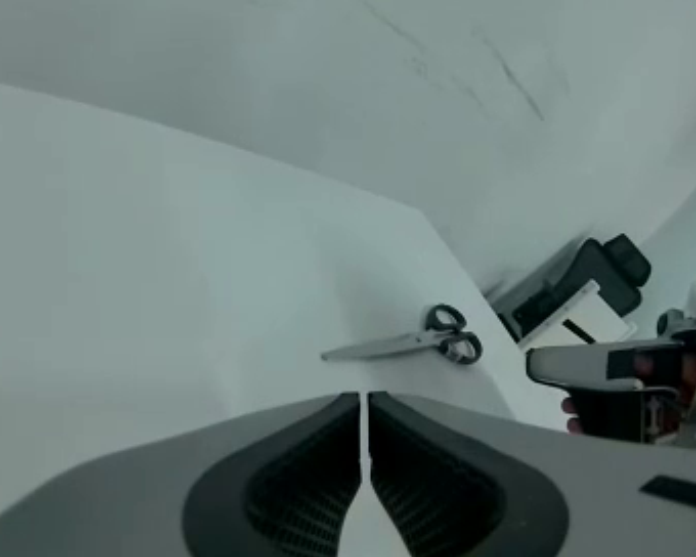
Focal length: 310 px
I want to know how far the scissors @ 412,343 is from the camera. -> 0.240 m
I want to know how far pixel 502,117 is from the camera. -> 0.649 m
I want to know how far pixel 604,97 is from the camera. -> 0.710 m
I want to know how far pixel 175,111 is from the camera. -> 0.392 m
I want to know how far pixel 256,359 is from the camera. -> 0.165 m
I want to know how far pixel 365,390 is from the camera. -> 0.191 m
